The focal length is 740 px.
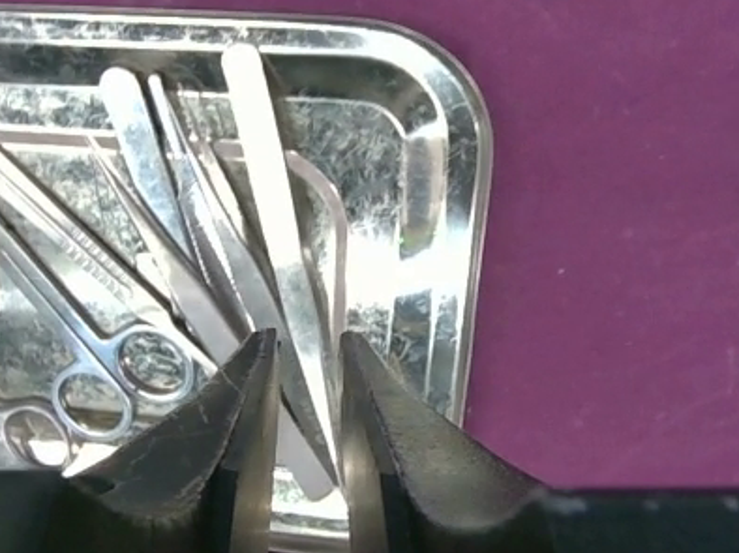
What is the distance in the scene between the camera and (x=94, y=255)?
0.211m

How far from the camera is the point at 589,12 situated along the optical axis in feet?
0.590

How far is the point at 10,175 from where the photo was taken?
0.669 feet

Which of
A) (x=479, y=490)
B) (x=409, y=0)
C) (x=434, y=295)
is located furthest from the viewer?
(x=434, y=295)

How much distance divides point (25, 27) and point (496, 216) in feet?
0.446

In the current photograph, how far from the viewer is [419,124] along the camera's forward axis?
19.0 cm

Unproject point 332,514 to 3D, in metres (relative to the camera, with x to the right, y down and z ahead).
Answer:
(-0.012, 0.077, 0.238)

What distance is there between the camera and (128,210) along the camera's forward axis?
0.677ft

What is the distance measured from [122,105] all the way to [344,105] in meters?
0.060

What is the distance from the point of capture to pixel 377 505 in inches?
2.63

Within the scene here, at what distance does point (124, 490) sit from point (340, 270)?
139mm

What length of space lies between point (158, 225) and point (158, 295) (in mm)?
22

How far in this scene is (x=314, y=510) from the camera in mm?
238

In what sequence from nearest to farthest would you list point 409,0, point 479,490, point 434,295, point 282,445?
point 479,490 → point 409,0 → point 434,295 → point 282,445

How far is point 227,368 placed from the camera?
0.120m

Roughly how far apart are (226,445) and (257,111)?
123 mm

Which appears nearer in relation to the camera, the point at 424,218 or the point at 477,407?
the point at 424,218

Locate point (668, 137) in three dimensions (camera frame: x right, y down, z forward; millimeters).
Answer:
(75, -35, 190)

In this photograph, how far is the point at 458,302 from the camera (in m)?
0.206

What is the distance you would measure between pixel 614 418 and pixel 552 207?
0.220 ft

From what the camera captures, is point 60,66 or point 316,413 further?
point 316,413

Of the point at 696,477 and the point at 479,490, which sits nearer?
the point at 479,490

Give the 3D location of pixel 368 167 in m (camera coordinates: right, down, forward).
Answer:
(-0.001, -0.029, 0.196)
